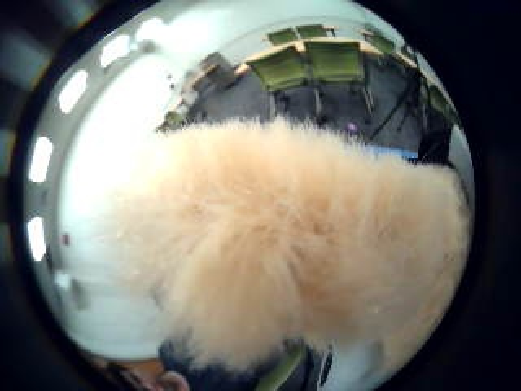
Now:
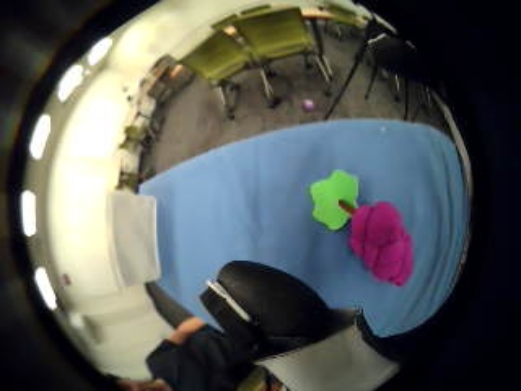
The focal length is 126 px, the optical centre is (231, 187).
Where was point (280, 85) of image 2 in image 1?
[328, 106]
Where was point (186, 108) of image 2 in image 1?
[231, 108]
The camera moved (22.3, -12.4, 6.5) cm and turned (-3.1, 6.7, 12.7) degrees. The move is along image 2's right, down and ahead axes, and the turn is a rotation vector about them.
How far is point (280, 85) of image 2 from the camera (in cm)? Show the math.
Same point in image 1: (328, 106)
Lens distortion: too large to triangulate
Depth by eye ~ 102.0 cm
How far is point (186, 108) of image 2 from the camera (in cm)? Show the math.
Same point in image 1: (231, 108)
Lens distortion: too large to triangulate
Depth by eye ~ 200.6 cm
